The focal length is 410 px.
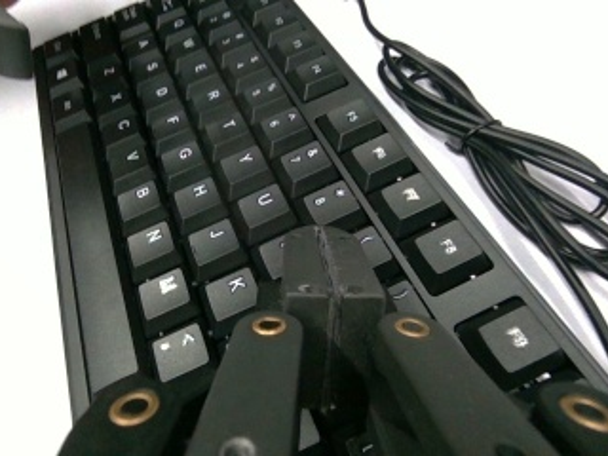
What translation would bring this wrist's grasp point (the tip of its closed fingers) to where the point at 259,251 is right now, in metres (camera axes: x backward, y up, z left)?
(-0.011, -0.001, 0.014)

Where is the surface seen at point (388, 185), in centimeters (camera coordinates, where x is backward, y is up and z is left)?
(-13.3, 1.4, -2.6)

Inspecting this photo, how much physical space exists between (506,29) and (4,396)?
0.25 m

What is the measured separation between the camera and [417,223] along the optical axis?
0.406 feet

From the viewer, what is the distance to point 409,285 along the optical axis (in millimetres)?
112

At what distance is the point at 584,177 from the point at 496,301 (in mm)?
59

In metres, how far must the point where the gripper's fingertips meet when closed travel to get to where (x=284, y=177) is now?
0.04

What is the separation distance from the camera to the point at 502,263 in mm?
116

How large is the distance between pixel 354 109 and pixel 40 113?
140mm

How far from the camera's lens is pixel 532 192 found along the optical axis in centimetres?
13.8

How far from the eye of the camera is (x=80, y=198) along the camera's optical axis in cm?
14.6

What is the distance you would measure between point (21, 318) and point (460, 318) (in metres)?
0.14

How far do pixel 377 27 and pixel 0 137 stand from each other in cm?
19.2

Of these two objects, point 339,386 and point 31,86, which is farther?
point 31,86

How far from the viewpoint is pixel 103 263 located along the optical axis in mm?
130

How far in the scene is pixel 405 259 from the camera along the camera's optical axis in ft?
0.40

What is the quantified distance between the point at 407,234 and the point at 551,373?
4.9 centimetres

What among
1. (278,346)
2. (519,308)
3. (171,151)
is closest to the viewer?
(278,346)

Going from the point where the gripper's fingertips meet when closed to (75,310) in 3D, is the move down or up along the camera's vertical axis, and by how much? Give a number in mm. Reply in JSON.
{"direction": "down", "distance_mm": 20}

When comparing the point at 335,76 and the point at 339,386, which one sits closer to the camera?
the point at 339,386

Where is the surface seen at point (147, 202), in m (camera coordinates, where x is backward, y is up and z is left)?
(-0.139, 0.009, 0.054)

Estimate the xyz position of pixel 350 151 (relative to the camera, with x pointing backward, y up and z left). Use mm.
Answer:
(-138, 25, -15)

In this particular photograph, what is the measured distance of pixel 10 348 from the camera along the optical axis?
0.14 meters

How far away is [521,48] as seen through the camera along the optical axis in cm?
18.7

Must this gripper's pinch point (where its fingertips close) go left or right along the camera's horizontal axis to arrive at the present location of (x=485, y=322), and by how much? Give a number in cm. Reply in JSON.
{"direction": "right", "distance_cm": 4.4}

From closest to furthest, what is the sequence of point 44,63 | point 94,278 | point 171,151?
point 94,278
point 171,151
point 44,63

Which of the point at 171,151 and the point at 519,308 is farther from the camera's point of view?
the point at 171,151
